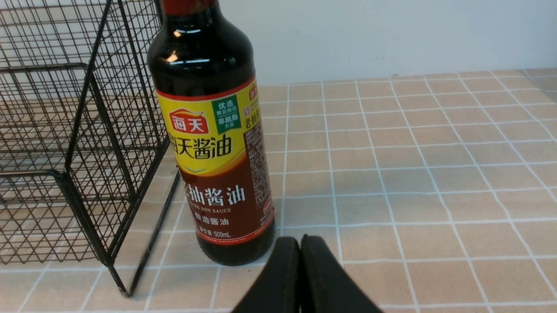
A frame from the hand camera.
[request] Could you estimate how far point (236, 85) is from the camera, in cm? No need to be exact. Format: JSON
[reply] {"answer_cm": 24}
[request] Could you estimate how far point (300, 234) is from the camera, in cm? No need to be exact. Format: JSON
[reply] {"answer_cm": 35}
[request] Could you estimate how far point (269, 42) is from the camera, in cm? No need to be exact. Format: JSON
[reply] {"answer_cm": 59}
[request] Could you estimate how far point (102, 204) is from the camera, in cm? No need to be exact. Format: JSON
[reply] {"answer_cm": 38}
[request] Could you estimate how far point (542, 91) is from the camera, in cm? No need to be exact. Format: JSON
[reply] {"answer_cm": 54}
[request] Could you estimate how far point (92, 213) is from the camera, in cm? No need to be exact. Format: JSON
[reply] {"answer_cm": 37}
